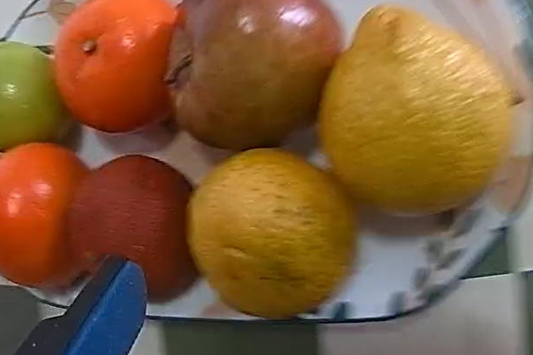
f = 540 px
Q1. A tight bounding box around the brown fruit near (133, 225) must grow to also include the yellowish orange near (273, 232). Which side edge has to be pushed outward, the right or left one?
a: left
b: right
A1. b

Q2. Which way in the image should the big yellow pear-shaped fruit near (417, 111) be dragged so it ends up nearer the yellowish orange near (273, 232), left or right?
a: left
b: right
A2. a

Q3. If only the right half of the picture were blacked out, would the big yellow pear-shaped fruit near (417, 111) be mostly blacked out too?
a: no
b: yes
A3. b

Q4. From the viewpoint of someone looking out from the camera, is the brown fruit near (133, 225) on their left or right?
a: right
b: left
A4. b

